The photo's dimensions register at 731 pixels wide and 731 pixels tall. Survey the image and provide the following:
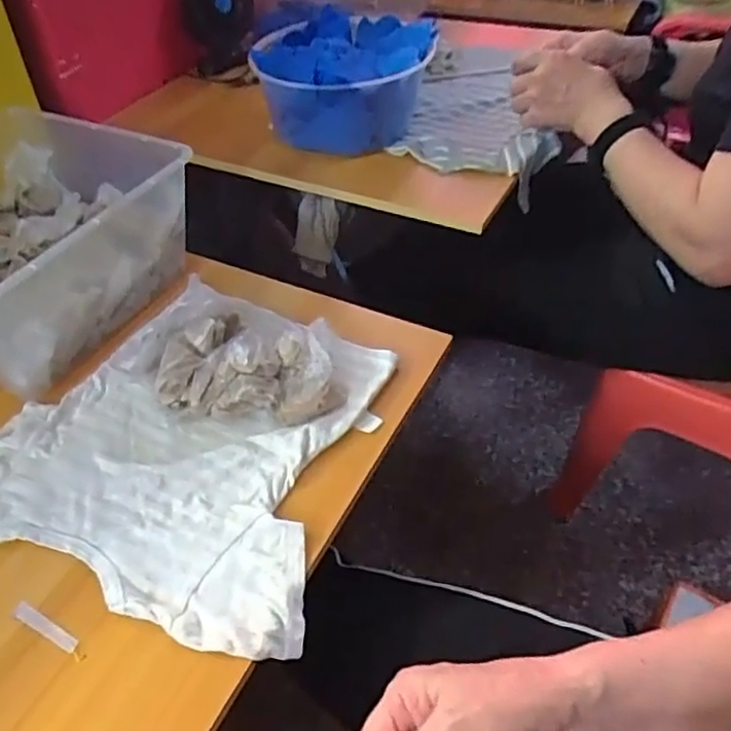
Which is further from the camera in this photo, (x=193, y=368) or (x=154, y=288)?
(x=154, y=288)

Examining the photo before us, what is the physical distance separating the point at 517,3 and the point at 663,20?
276 millimetres

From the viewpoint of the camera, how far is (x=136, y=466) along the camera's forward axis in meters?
0.523

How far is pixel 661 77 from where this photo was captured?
34.41 inches

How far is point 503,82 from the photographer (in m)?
0.948

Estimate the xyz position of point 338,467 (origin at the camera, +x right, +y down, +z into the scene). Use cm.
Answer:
(-2.4, 8.4, 52.8)

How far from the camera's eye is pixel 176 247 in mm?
685

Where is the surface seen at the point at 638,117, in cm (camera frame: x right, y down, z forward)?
(28.7, -26.5, 73.1)

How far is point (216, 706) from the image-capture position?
403mm

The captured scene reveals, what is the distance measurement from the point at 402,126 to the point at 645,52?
311 millimetres

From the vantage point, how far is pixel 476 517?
3.596 ft

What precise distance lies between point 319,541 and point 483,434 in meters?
0.764

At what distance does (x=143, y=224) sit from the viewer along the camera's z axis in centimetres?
66.7

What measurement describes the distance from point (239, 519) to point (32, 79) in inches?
27.49

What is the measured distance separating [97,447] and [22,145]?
43.5cm

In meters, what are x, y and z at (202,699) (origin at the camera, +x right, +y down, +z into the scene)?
(-0.107, 0.218, 0.405)

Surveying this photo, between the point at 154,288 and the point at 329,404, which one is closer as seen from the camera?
the point at 329,404

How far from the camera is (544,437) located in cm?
119.3

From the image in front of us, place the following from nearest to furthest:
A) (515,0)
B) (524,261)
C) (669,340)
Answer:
(669,340)
(524,261)
(515,0)

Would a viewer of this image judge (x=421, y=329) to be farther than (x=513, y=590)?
No

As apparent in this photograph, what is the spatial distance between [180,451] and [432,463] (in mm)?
693

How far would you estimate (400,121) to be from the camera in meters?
0.818

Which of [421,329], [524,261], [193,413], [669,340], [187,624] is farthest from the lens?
[524,261]
